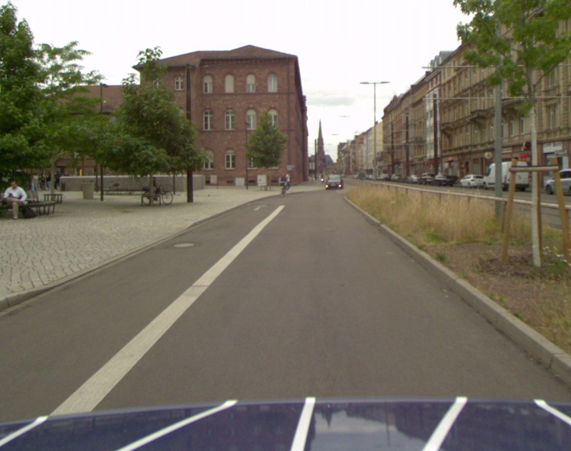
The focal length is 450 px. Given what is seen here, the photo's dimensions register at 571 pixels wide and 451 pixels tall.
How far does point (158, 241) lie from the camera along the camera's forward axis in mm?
11809

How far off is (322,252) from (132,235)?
6030 mm

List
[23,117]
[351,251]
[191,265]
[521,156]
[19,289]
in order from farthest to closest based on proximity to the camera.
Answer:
[521,156] → [23,117] → [351,251] → [191,265] → [19,289]

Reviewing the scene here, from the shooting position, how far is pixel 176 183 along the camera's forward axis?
3644cm

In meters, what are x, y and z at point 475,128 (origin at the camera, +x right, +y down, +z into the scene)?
(24.79, -12.50, 55.33)

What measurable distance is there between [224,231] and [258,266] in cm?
536

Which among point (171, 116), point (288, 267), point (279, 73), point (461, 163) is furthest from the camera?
point (461, 163)

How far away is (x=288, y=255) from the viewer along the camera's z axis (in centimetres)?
936

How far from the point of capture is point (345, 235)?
467 inches

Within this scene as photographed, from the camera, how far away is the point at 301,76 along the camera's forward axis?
2613 inches

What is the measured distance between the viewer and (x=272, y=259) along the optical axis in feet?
29.4

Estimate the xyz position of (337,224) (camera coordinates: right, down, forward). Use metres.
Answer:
(1.75, -0.08, 14.58)

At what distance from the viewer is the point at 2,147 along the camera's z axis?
15.9m

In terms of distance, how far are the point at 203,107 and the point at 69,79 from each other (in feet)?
116

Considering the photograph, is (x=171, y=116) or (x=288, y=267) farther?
(x=171, y=116)

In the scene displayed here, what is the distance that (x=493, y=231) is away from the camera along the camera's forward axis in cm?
967

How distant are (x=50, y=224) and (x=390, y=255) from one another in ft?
40.0

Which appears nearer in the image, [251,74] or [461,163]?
[251,74]

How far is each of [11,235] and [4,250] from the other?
2.63 metres

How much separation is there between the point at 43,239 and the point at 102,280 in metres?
5.62

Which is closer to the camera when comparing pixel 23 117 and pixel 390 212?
pixel 390 212

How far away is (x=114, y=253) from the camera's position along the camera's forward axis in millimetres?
9966

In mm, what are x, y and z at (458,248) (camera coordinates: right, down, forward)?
(3495, 443, 8878)
